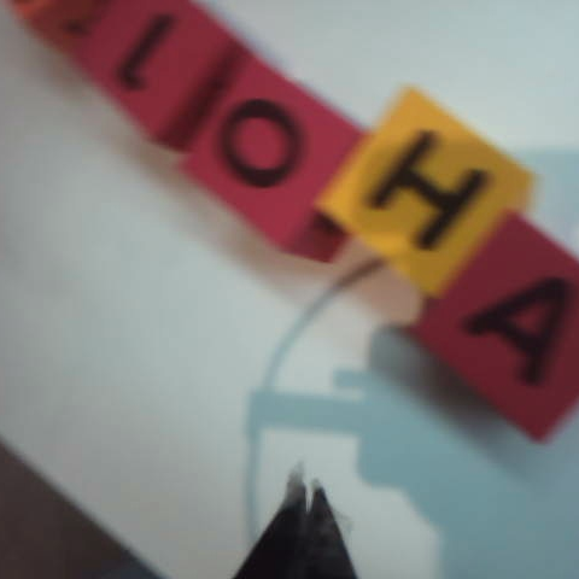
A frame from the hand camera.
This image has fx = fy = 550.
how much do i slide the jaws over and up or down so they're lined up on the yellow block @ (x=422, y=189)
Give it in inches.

1 to the right; 1 up

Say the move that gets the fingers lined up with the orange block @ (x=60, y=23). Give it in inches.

5 to the left; 2 up

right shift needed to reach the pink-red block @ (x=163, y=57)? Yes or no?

no

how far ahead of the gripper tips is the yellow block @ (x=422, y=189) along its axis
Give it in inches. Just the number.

4

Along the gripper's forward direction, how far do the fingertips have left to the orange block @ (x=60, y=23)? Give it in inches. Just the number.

7

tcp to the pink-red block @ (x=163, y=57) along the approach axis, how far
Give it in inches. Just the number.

6

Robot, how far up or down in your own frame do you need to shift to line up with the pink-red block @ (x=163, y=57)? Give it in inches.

2 up

